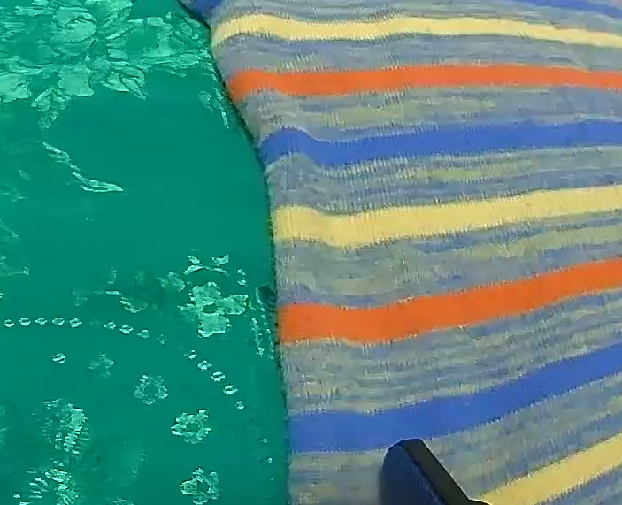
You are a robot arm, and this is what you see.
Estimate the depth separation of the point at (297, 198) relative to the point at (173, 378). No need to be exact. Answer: 3cm.
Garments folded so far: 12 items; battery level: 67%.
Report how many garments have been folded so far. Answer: So far, 12 items have been folded.
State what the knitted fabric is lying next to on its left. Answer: It is next to a green surface with pale flower designs.
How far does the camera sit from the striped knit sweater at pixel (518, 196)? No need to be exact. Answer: 18cm.
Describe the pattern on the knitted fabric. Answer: It has stripes of yellow, orange and blue on a mottled grey background.
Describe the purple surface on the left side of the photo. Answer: The surface on the left is green rather than purple, with a pale floral design.
